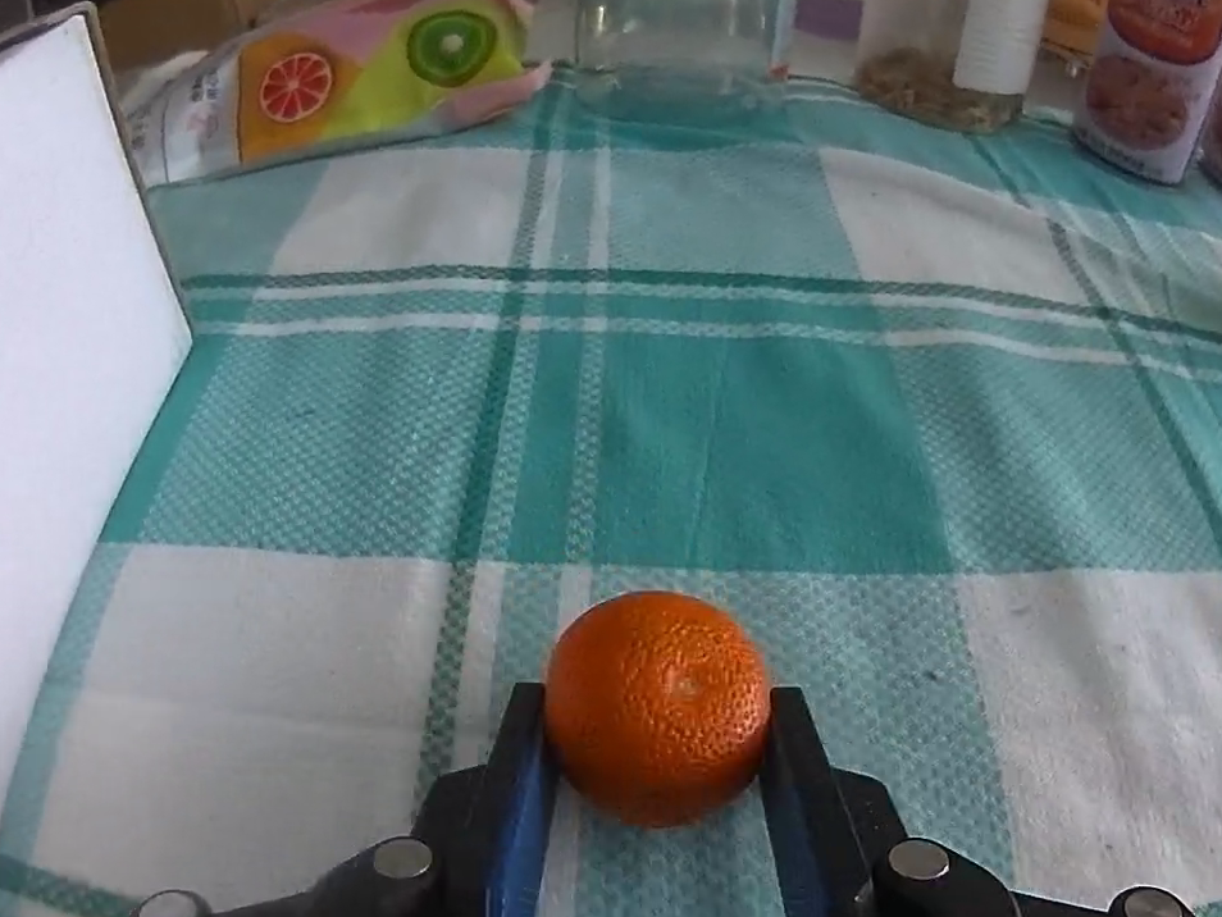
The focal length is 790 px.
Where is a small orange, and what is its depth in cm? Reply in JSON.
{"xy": [660, 725], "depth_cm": 9.8}
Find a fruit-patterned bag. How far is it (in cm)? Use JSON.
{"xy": [356, 76], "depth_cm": 24.4}
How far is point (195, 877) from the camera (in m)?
0.106
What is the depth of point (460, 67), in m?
0.249
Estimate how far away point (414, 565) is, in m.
0.148
